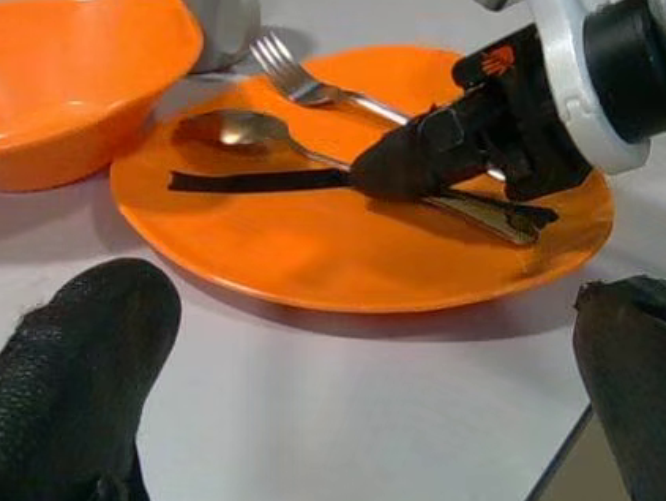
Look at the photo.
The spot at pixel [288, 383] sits 21.8 centimetres from the camera.
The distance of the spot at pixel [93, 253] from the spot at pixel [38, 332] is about 21.4 centimetres.
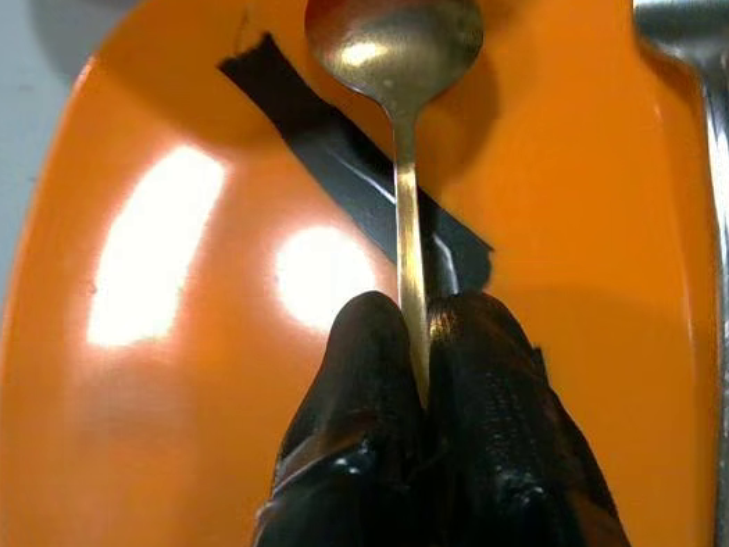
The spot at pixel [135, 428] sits 11.3 centimetres from the camera.
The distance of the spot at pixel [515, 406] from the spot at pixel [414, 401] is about 1.3 centimetres.
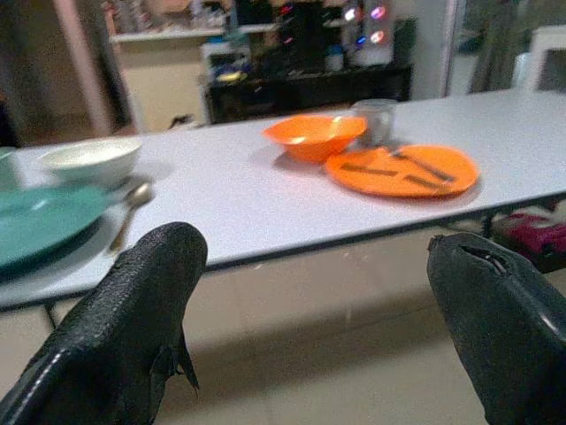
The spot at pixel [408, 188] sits 50.0 centimetres from the camera.
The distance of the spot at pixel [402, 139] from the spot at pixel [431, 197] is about 27.8 centimetres.
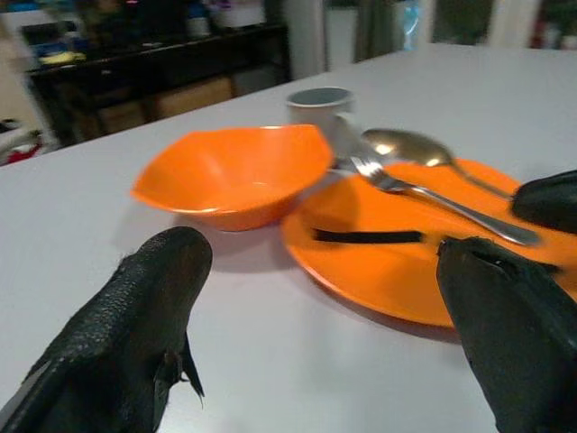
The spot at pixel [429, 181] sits 34.7 centimetres from the camera.
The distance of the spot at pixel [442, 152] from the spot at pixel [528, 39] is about 107.4 centimetres.
